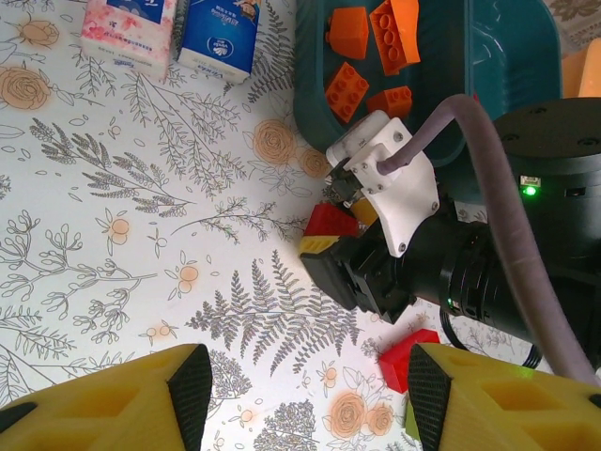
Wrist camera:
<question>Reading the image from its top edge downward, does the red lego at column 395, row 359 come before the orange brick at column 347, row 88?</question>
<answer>no</answer>
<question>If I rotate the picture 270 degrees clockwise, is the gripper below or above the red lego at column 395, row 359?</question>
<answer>below</answer>
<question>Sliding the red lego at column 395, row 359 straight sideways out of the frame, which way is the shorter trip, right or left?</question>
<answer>right</answer>
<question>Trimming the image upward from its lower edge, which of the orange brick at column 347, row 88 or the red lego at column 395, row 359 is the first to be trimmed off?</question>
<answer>the red lego</answer>
